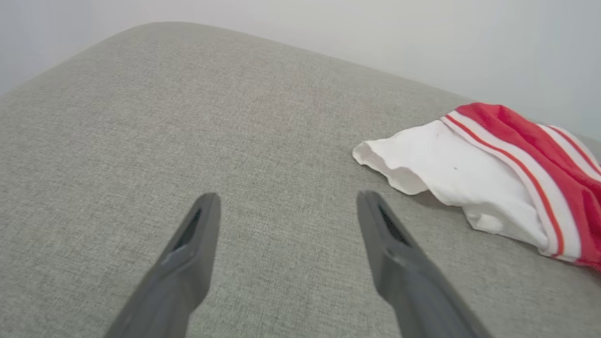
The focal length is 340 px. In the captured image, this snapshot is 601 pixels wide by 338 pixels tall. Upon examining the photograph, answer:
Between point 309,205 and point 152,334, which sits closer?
point 152,334

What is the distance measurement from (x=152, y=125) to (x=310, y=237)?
5.73 inches

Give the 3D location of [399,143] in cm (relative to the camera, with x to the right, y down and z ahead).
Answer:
(7.3, -1.9, 25.5)

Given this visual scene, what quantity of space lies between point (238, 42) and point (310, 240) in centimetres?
28.8

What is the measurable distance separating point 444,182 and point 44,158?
0.857 feet

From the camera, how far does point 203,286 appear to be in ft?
0.281

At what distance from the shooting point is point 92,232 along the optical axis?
0.598 feet

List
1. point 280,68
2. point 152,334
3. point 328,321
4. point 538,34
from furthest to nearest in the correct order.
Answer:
1. point 538,34
2. point 280,68
3. point 328,321
4. point 152,334

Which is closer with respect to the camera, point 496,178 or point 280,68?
point 496,178

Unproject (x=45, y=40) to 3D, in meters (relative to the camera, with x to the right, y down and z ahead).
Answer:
(-0.496, -0.250, 0.632)

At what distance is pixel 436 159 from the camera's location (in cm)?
24.7

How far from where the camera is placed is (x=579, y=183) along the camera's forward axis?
236 millimetres

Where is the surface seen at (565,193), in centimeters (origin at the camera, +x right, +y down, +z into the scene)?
(17.4, 1.6, 22.9)

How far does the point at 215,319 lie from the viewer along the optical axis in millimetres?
164

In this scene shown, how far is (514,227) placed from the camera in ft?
0.741

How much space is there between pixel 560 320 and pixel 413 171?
116 mm

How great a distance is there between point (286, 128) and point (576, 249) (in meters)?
0.210

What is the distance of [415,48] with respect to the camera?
0.559m

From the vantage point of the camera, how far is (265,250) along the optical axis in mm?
192

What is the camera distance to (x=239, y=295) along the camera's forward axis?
17.3 centimetres

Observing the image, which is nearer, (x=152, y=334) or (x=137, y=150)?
(x=152, y=334)

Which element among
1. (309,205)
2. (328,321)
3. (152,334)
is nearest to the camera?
(152,334)
